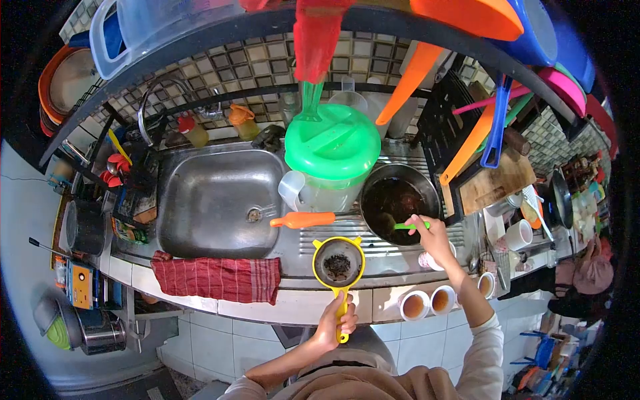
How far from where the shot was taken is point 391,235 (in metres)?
0.50

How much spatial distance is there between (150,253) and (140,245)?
0.324 ft

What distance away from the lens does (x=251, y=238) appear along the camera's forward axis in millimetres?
663

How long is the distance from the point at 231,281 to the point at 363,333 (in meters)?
0.46

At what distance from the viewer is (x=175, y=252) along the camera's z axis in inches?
26.14

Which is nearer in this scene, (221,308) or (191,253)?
(221,308)

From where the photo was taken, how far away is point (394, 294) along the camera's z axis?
0.45 m

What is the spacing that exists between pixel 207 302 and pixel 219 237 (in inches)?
10.88

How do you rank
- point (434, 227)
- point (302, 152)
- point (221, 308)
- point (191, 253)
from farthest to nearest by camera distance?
point (191, 253), point (221, 308), point (434, 227), point (302, 152)

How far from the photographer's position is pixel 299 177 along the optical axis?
0.30 metres

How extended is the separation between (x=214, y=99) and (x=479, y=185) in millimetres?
748

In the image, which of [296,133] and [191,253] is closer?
[296,133]

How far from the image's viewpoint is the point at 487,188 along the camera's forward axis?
311mm

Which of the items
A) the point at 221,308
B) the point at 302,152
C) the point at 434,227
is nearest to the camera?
the point at 302,152

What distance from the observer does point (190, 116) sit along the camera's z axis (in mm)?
562

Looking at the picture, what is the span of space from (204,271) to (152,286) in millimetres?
231

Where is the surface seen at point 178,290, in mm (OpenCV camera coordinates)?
(-393, 249, 474)

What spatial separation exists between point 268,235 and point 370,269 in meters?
0.34

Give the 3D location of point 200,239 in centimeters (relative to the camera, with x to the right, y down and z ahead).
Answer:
(-42.0, 12.6, 68.9)

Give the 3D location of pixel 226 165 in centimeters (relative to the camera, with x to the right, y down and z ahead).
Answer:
(-33.0, -15.5, 73.2)

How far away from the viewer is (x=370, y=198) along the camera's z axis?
1.625 feet

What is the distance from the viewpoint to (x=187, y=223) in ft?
2.29
